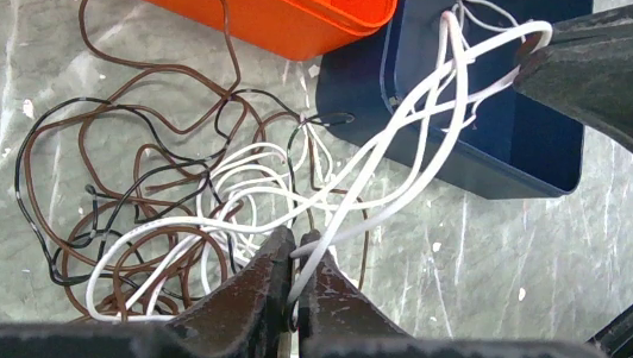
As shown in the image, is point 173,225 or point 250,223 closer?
point 173,225

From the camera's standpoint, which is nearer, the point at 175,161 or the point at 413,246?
the point at 175,161

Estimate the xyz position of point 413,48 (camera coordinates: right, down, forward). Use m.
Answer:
(0.063, -0.085, 0.334)

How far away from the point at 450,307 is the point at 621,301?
0.262 m

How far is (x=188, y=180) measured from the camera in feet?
0.784

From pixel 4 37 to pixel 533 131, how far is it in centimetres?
33.5

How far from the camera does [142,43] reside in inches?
9.03

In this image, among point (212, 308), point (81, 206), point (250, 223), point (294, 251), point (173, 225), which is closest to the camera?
point (212, 308)

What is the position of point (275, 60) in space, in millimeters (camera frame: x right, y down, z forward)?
(-22, -63, 272)

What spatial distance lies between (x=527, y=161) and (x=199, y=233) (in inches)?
9.86

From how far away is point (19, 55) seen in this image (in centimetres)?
20.0

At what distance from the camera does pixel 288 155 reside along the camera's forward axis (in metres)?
0.273

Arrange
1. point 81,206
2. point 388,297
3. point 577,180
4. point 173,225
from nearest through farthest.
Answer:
1. point 81,206
2. point 173,225
3. point 388,297
4. point 577,180

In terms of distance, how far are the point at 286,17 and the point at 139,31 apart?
0.215 ft

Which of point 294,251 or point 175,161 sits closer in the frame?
point 294,251

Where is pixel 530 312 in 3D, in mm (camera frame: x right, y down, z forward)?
(168, 104, 401)

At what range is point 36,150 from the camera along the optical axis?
20.2 cm

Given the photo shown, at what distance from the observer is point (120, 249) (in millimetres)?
218

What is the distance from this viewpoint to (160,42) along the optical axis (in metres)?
0.234

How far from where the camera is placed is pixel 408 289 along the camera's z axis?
321 millimetres

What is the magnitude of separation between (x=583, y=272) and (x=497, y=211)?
0.461 feet

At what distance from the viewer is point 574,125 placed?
352 millimetres

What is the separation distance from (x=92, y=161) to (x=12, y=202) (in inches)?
1.32
